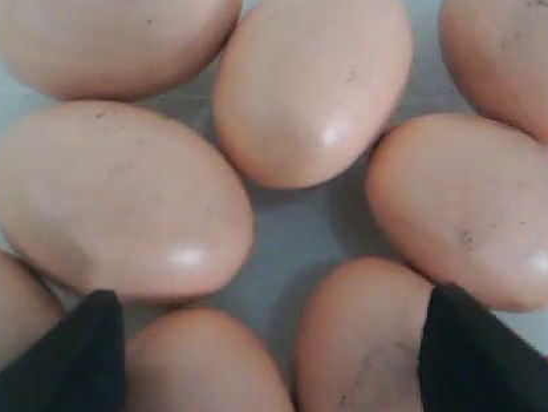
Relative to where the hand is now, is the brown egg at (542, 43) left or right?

Right, no doubt.

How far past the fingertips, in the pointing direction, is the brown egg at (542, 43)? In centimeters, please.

3.7 centimeters or so.

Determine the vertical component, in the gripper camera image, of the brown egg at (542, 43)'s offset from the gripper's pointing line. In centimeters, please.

Go 4.7 centimeters up.

